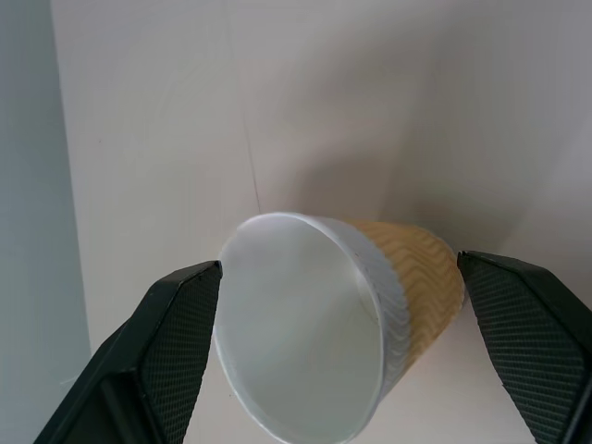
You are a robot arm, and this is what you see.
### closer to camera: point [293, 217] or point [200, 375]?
Point [200, 375].

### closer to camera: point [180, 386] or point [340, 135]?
Point [180, 386].

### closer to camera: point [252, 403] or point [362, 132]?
Point [252, 403].

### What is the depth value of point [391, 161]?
About 17.6 cm.

